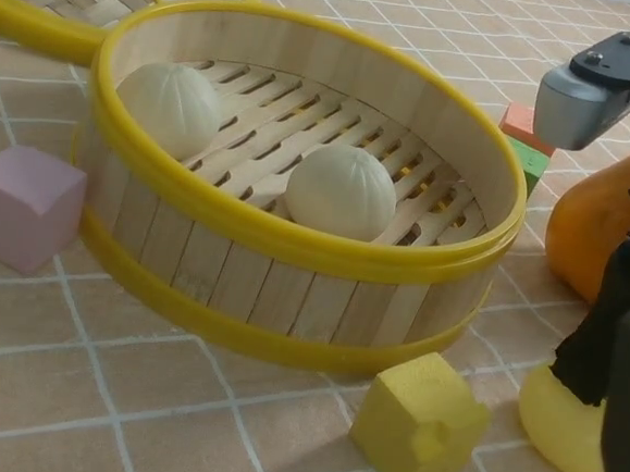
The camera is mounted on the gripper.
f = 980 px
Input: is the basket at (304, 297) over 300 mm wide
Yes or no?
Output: no
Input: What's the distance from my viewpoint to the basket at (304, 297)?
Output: The depth is 15.8 in.
